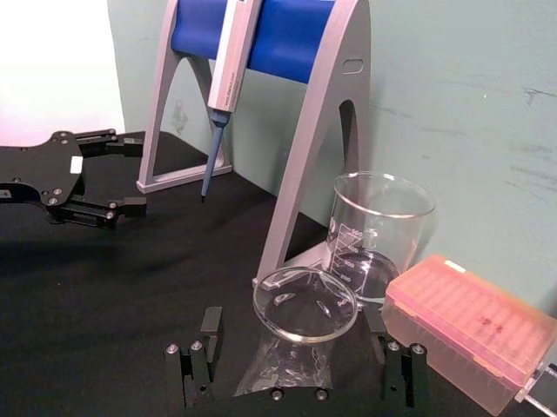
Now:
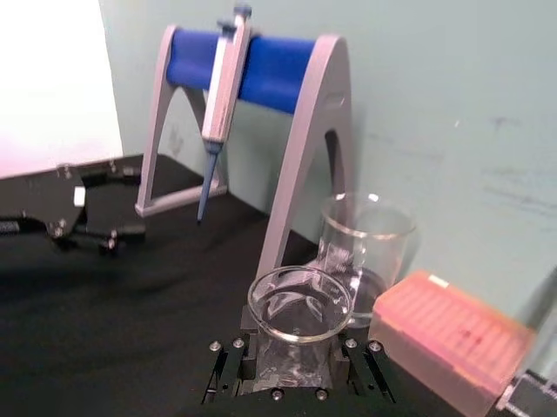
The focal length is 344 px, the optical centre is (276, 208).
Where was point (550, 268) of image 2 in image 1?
out of view
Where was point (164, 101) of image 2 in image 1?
[169, 71]
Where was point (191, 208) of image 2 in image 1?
[195, 186]
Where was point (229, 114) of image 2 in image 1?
[237, 82]
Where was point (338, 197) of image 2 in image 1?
[351, 175]
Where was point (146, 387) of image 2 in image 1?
[144, 368]
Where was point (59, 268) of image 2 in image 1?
[56, 242]
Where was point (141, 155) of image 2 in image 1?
[143, 132]
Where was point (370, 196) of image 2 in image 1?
[385, 175]
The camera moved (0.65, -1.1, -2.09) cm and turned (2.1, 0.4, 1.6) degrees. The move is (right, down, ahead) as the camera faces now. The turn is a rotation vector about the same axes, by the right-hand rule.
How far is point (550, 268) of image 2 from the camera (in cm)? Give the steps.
In image 1: out of view, so can't triangulate
Estimated depth ~ 29.4 cm
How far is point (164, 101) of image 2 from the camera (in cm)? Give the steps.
In image 1: (169, 71)
Lens distortion: small
With the camera's turn undone = (169, 71) rotated by (-2.1, -0.4, -1.6) degrees = (164, 88)
Shift in y = 88 - 101 = -13 px
Pixels from centre = 88 - 208 = -120 px
Depth = (focal length * move down - pixels from centre * move ahead) / shift = (344 * (-1.1) - (-120) * (-2.09)) / (-13) = (-378.4 - 250.8) / (-13) = -629.2 / (-13) = 48.4 cm
